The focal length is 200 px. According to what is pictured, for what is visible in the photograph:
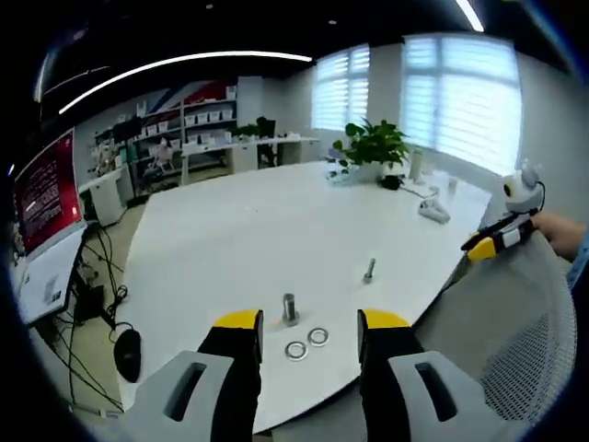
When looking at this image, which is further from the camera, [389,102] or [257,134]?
[257,134]

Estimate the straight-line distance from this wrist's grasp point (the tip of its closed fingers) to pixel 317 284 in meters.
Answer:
0.294

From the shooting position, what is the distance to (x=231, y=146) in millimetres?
2786

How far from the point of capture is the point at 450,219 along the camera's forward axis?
0.682 meters

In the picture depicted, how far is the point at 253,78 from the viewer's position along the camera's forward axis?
441.3 centimetres

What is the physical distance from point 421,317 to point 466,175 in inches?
87.04

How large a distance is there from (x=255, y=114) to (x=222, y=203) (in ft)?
17.302

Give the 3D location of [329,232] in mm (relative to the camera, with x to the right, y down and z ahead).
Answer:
(71, 26, 585)

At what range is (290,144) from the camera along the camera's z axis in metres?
3.726

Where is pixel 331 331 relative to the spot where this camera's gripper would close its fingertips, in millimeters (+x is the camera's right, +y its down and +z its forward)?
(47, 139, 179)

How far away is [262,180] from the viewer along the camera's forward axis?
1025mm

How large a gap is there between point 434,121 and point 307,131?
10.482 ft

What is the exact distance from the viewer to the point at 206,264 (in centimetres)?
44.3

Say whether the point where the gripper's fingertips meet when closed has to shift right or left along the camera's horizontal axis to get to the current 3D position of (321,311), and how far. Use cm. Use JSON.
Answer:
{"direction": "right", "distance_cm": 3.1}

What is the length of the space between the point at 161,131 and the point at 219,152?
189.4cm

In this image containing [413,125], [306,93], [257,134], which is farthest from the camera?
[306,93]

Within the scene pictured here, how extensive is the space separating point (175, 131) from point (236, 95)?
1.996 m

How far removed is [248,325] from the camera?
0.083 metres

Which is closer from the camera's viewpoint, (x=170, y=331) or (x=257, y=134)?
(x=170, y=331)

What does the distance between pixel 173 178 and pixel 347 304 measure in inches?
183.65

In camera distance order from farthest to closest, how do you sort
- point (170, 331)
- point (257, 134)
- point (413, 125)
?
point (257, 134) > point (413, 125) > point (170, 331)

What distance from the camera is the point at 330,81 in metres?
3.301

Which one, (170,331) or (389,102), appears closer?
(170,331)

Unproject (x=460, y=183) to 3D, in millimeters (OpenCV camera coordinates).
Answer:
(1333, -348, 1272)

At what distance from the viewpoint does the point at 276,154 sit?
409.8cm

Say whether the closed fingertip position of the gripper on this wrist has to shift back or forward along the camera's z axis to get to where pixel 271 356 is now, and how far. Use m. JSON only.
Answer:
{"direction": "forward", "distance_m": 0.134}

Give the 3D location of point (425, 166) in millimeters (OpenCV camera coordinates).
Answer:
(954, -463, 1304)
